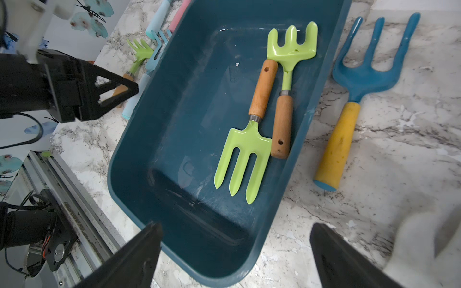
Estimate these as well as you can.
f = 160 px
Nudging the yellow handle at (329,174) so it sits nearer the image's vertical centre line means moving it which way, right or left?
left
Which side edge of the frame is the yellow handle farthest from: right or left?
left
